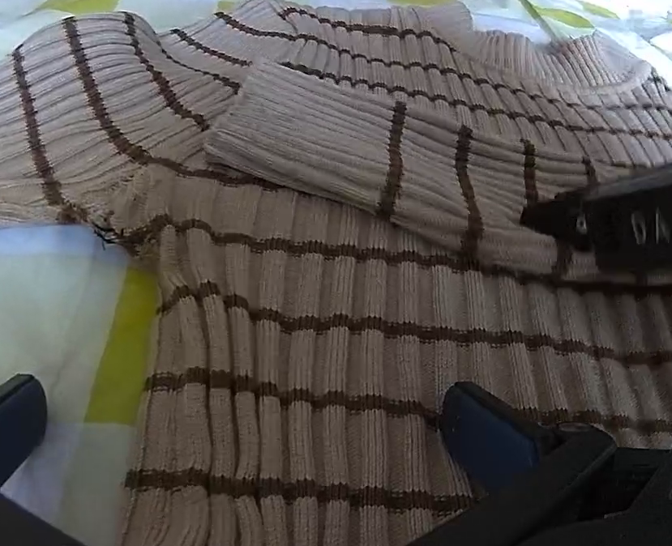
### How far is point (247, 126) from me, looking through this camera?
201 mm.

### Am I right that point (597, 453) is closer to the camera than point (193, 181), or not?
Yes.

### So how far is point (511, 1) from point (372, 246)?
335 mm.

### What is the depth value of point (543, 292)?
187 mm.

